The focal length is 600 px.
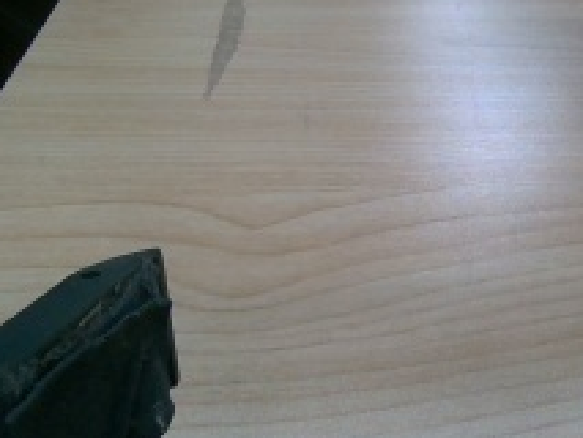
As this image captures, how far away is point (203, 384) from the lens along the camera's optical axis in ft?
0.447

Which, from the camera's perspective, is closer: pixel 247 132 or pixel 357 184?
pixel 357 184

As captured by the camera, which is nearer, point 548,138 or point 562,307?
point 562,307

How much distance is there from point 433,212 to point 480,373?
0.056 metres

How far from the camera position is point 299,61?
237 millimetres

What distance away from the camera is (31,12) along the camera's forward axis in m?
1.156

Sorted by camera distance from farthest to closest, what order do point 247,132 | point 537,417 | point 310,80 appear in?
point 310,80 → point 247,132 → point 537,417

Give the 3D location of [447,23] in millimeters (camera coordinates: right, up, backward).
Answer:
(68, 85, -257)

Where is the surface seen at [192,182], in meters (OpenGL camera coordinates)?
(-0.028, 0.011, -0.188)

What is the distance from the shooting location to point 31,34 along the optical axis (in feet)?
3.844

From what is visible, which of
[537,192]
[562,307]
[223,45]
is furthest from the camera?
[223,45]

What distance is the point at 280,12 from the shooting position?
268mm

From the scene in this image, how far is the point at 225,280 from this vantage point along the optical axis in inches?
6.23

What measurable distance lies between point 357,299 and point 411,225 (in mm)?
31

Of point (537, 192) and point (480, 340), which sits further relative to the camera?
point (537, 192)

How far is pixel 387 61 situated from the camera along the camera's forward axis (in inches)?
9.23

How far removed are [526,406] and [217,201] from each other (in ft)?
0.341

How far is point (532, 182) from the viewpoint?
0.177 metres

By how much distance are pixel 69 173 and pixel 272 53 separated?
0.091 m

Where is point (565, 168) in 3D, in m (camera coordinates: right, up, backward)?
(0.088, 0.017, -0.181)

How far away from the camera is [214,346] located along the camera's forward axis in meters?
0.143

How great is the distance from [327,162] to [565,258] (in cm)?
7.9

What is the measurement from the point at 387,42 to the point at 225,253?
0.127 meters
